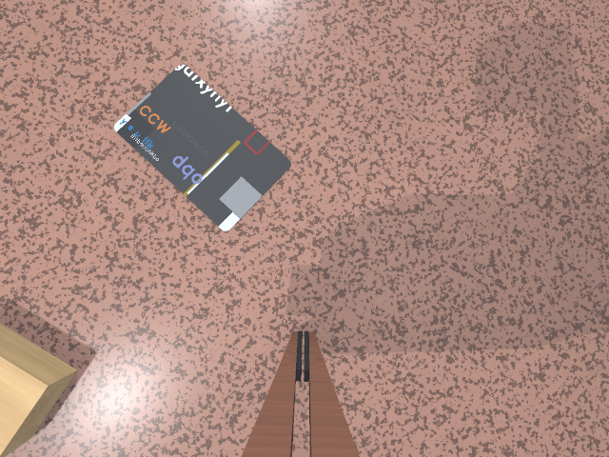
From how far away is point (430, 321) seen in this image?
0.169 m

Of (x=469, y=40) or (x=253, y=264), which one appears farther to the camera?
(x=469, y=40)

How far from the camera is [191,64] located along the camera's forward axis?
0.576ft

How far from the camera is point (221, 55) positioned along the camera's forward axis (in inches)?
6.98

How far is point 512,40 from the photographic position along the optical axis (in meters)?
0.191

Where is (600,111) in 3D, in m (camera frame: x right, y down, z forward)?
(0.184, -0.072, 0.190)

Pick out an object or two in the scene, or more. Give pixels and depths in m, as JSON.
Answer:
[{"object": "card", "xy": [203, 147], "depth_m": 0.170}]

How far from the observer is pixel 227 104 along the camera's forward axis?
0.174m

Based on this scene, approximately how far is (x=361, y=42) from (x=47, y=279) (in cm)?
21.8

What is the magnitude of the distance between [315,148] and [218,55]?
7.8cm

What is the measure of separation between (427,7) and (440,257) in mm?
154

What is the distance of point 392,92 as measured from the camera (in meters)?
0.182

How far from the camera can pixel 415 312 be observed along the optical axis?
0.169 meters

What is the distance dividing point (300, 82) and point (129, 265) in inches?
5.47

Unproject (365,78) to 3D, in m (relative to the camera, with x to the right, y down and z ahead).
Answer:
(0.036, -0.089, 0.182)

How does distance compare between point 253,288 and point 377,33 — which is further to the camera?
point 377,33

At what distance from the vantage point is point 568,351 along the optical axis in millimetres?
173

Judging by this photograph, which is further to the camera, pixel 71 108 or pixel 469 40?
pixel 469 40
